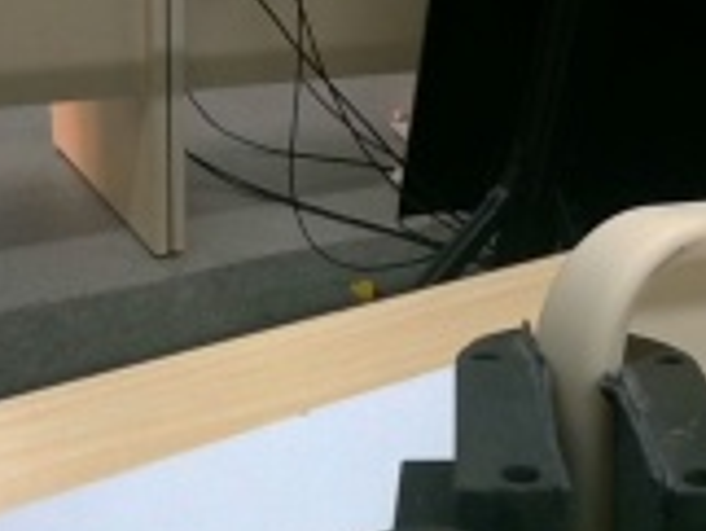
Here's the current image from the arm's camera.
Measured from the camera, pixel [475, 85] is 1.6 metres away.
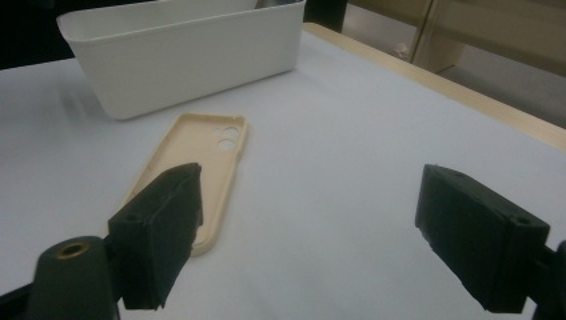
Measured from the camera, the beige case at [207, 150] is 0.3 metres away.
